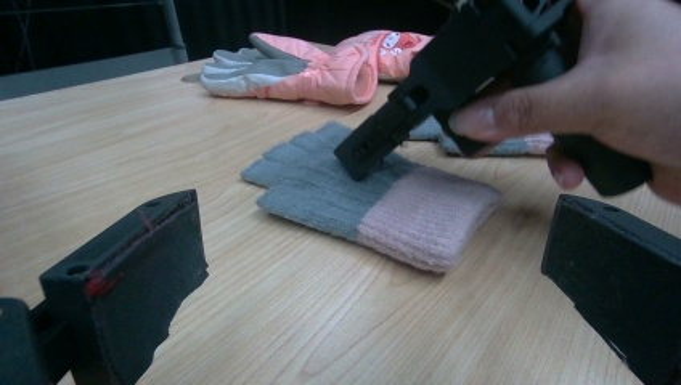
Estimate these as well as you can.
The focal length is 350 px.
[request] How far apart, point to point, are the grey-and-pink knit glove at column 378, row 199 and the wooden counter at column 146, row 153? I need it in inches.
[reply] That's roughly 7.8 inches.
[request] is the grey-and-pink knit glove at column 378, row 199 closer than 10 inches to the camera
Yes or no?
[reply] yes
[request] Give me the range from the camera to the wooden counter at column 146, row 153. I need it in inches.
[reply] The camera is 11.0 inches from the wooden counter at column 146, row 153.
[request] Which is further into the scene, point column 246, row 177 or point column 85, row 72?
[reply] The more distant is point column 85, row 72.
